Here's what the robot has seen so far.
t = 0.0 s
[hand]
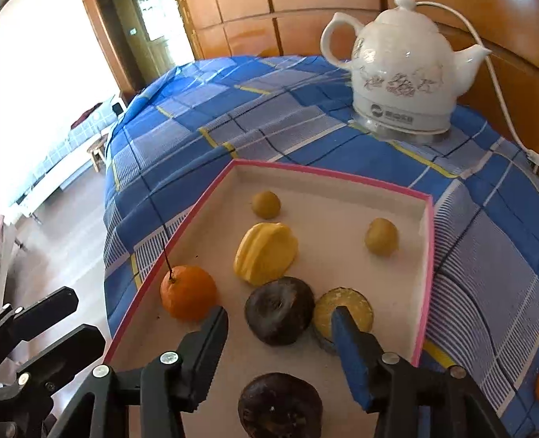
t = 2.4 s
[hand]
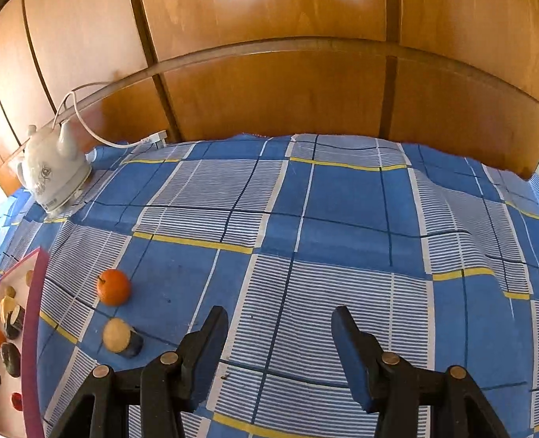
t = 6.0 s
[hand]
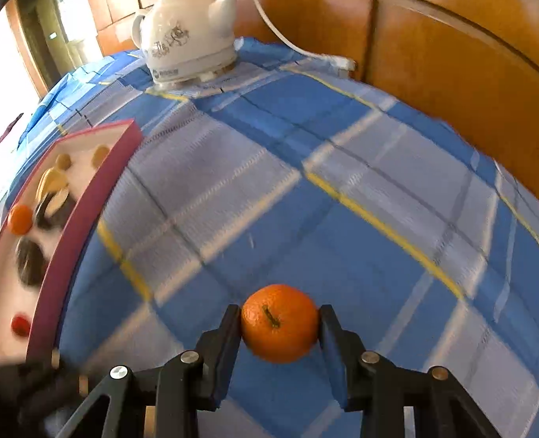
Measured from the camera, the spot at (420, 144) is 22.0 cm away.
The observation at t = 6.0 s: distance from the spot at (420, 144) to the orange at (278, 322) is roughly 24.2 cm
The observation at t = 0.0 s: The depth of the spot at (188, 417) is 11.7 cm.
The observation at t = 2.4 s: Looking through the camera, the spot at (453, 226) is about 20.2 cm away.
